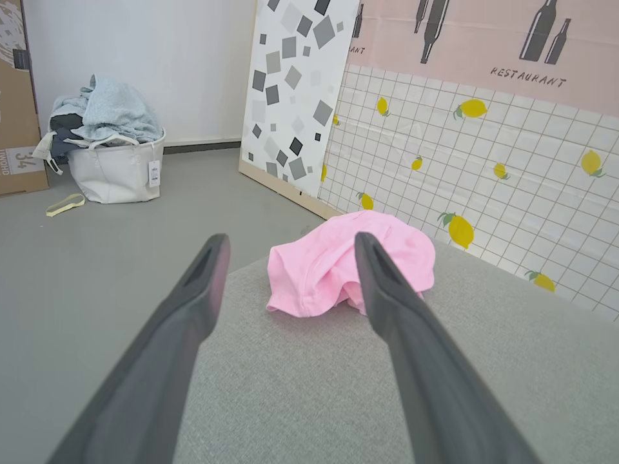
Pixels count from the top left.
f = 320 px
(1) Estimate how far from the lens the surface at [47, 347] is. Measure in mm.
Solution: About 666mm
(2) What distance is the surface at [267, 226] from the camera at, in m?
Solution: About 1.307m
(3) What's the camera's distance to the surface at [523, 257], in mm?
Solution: About 951mm
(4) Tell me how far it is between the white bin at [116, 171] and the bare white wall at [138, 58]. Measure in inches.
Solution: About 26.3in
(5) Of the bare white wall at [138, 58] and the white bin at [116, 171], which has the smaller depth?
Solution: The white bin
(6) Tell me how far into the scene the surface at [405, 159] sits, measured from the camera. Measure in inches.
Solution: About 43.1in
